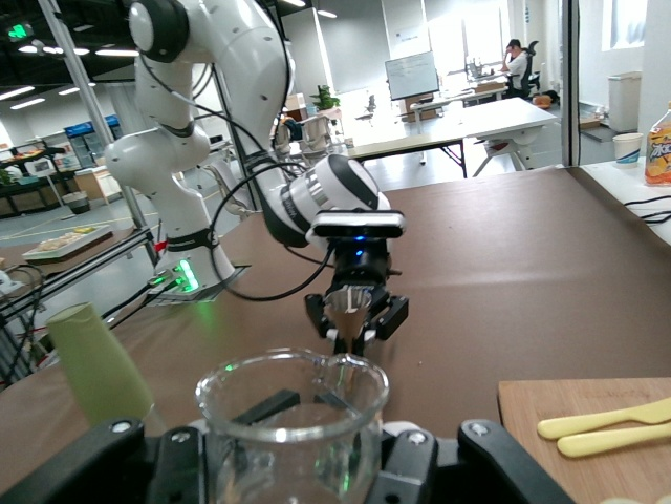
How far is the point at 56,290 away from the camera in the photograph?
1.456m

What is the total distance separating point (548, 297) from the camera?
0.671 m

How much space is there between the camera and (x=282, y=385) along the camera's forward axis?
0.446 ft

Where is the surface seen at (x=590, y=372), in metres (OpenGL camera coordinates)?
(0.316, -0.148, -0.503)

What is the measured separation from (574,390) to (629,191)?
78.0 centimetres

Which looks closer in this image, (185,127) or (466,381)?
(466,381)

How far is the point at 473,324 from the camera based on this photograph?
2.130ft

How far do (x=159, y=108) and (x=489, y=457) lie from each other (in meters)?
0.901

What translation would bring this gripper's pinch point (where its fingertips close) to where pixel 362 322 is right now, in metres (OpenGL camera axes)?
(0.039, -0.023, -0.323)

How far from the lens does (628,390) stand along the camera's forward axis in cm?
44.6

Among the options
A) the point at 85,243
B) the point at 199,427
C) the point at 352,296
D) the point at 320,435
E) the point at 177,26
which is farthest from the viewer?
the point at 85,243

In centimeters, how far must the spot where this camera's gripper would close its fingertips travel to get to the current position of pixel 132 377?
39.8

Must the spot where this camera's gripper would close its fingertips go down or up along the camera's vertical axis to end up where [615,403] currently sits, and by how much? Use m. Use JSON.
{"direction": "down", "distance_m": 0.101}

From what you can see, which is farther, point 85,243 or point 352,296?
point 85,243

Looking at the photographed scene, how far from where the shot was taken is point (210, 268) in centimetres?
100.4

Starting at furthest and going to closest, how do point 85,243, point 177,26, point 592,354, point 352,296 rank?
point 85,243, point 177,26, point 592,354, point 352,296

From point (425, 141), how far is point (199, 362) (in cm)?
210.9

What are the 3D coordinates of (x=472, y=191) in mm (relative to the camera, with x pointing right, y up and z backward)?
(430, 200, -1300)

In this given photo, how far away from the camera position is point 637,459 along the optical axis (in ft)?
1.227

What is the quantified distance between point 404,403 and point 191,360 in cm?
41.0

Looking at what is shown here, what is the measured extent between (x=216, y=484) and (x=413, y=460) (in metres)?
0.052

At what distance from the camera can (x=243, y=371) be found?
13.2 centimetres

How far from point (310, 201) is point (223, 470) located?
1.630 feet

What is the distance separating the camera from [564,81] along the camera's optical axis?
1.199 meters

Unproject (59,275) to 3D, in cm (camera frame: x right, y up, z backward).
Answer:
(-102.9, -8.0, -148.1)

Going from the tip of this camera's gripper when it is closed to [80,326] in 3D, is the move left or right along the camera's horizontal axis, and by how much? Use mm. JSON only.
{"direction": "left", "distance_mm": 265}
